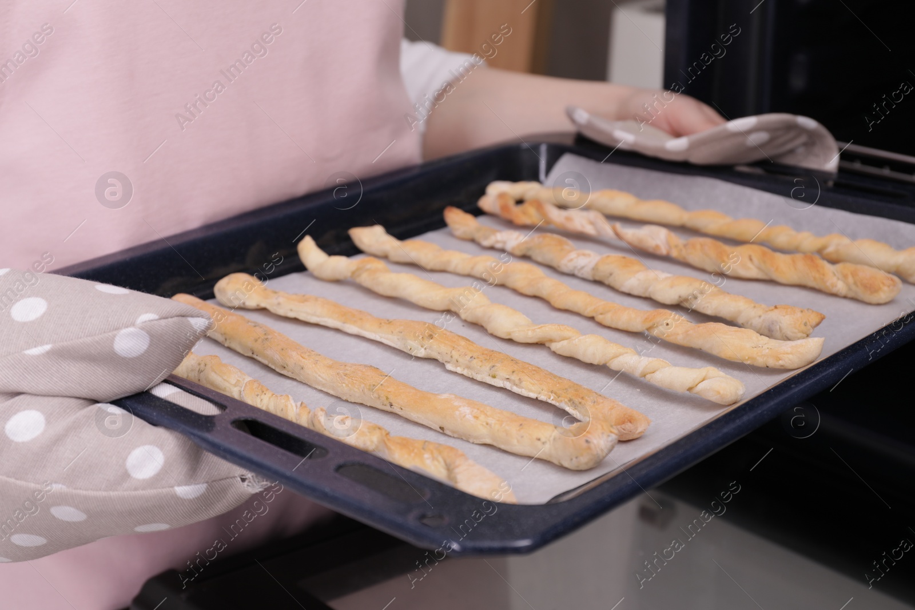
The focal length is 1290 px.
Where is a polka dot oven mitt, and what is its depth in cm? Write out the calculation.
Location: (720, 140)
Opposite edges: (576, 127), (837, 147)
Apparent size = √((837 − 576)² + (147 − 127)²) = 262 px
True size ≈ 16.0 cm
Depth = focal length × true size ÷ apparent size = 1290 × 16.0 ÷ 262 = 78.8 cm
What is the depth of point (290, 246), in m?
0.744
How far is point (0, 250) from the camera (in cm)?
68.3
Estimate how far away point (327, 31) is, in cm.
77.9
